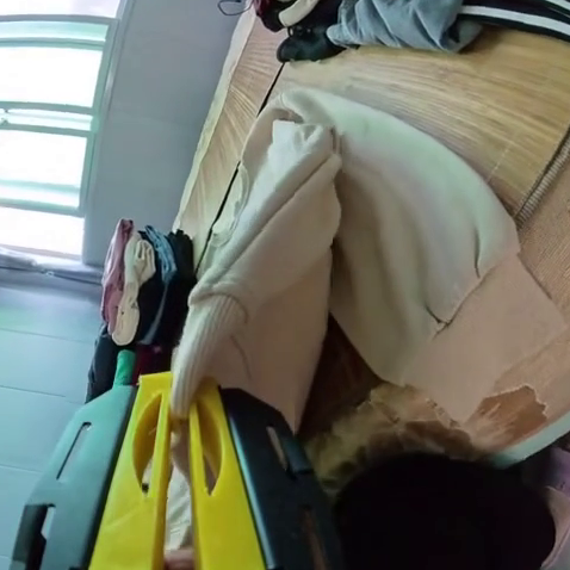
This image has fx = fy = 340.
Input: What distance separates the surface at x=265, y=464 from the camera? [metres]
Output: 0.08
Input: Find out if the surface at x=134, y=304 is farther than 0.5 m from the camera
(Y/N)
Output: Y.
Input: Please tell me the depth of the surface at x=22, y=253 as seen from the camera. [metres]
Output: 2.30
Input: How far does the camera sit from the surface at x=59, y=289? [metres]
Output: 2.54
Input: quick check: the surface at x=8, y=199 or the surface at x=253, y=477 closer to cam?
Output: surface at x=253, y=477
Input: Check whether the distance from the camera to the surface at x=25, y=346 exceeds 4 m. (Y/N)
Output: N.
